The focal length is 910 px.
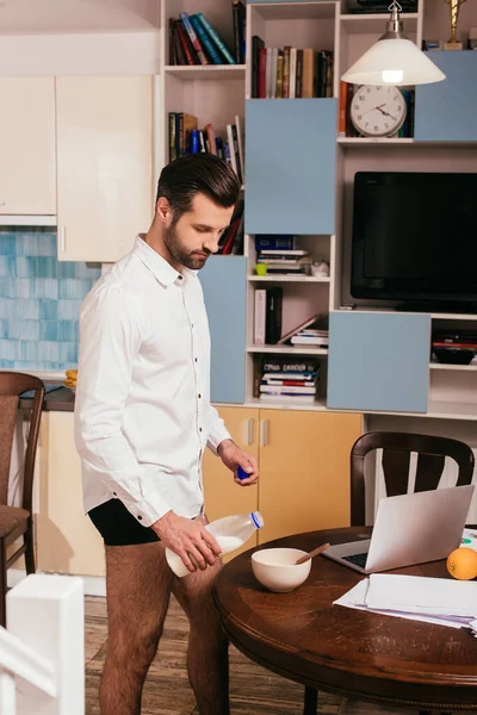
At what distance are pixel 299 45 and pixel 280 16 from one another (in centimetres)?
15

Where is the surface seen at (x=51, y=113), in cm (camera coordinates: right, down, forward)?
(-78, -101, 380)

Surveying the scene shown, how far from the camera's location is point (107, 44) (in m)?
4.07

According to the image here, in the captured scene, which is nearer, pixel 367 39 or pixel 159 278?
pixel 159 278

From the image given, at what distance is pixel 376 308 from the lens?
3932 mm

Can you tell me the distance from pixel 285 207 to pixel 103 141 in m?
0.82

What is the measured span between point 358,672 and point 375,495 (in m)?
2.30

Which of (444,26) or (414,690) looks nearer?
(414,690)

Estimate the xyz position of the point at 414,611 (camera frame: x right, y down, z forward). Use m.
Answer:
(0.34, 0.50, 1.78)

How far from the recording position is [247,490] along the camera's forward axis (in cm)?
377

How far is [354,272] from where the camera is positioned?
3791mm

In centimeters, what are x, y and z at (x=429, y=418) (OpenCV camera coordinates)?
(83, 27, 396)

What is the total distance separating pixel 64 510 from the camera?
3803 mm

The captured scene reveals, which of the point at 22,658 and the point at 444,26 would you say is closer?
the point at 22,658

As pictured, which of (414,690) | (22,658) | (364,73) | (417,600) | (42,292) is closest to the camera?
(22,658)

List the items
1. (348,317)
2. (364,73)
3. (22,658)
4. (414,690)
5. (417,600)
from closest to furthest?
(22,658) → (414,690) → (417,600) → (364,73) → (348,317)

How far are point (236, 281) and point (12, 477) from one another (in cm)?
129

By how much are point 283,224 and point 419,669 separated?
2.33 meters

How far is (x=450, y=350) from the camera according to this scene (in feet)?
11.9

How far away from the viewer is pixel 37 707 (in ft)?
2.65

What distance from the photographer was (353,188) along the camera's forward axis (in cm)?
385

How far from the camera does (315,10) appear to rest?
12.0 feet

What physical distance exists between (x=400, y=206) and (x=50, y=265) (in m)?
1.64
